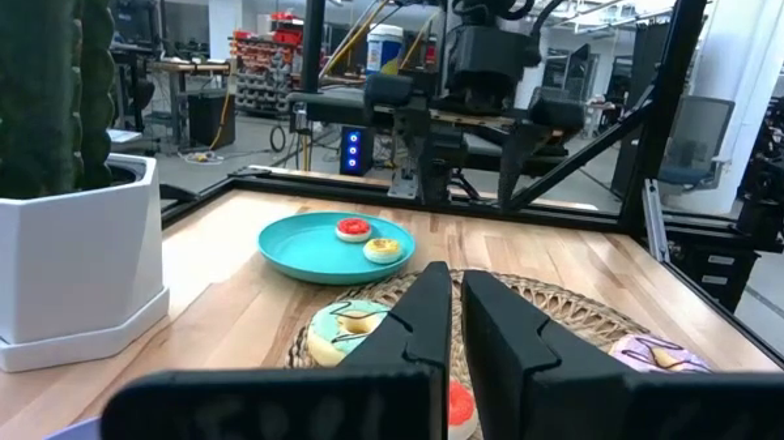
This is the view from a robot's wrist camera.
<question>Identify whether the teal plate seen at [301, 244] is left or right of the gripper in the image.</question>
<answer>To reach the teal plate seen at [301, 244], the hand has to go left.</answer>
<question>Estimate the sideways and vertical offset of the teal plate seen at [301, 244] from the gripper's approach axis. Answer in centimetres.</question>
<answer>The in-plane displacement from the gripper axis to the teal plate seen at [301, 244] amounts to 14.4 centimetres left and 14.1 centimetres down.</answer>
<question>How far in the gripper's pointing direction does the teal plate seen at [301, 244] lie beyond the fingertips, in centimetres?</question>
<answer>In the gripper's forward direction, the gap from the tips to the teal plate seen at [301, 244] measures 32.7 centimetres.</answer>
